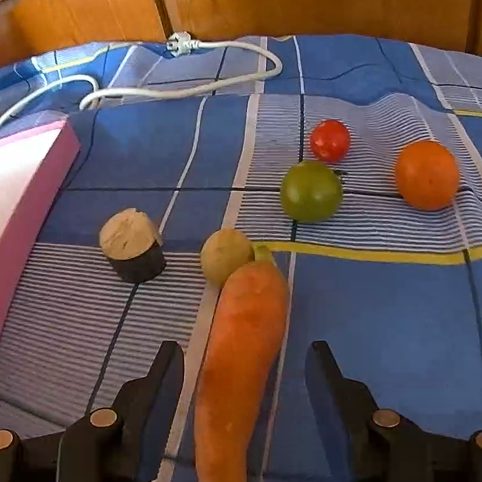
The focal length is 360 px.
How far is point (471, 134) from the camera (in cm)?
22.4
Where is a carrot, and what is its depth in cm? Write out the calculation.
Location: (249, 322)
Edge pixels: (201, 371), (265, 385)
Span in the image = √((265 − 201)² + (385 − 371)²) = 66 px
Physical span ≈ 2.4 cm
Distance = focal length × physical span / span in the image = 360 × 2.4 / 66 = 13.1 cm
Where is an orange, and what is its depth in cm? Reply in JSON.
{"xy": [426, 175], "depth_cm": 16.8}
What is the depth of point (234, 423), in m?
0.115
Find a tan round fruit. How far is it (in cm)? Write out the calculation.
Location: (227, 249)
Edge pixels: (203, 271), (245, 236)
Span in the image = √((245 − 203)² + (271 − 236)²) = 55 px
Physical span ≈ 2.5 cm
Distance = focal length × physical span / span in the image = 360 × 2.5 / 55 = 16.4 cm
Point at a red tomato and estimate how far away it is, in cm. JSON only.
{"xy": [330, 142], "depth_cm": 20.9}
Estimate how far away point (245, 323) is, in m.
0.132
